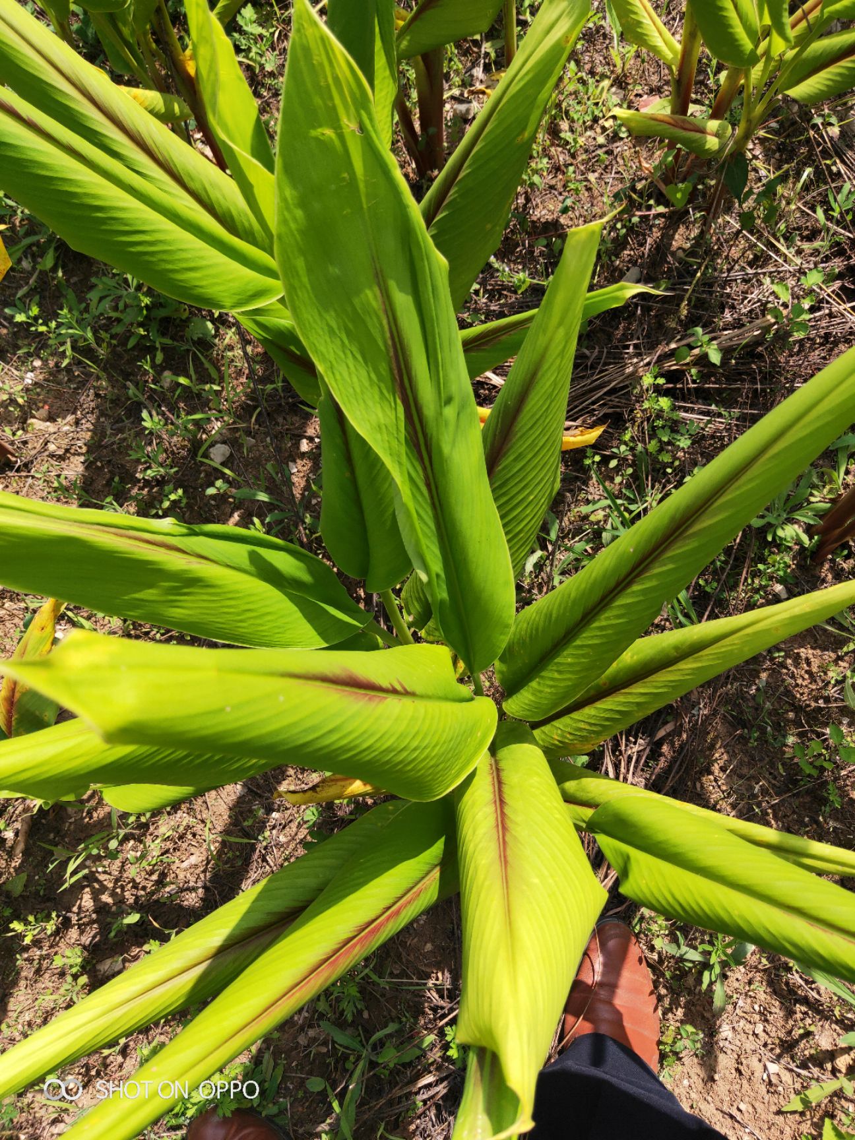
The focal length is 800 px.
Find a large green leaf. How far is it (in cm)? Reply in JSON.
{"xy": [520, 906], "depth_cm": 53.9}
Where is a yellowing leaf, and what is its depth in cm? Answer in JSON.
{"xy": [328, 791], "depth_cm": 90.1}
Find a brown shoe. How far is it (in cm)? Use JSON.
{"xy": [615, 993], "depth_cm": 106.4}
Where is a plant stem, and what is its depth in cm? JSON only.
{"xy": [431, 106], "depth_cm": 107.5}
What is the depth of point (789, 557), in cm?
109.3
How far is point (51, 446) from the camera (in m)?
1.24
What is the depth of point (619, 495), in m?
1.15
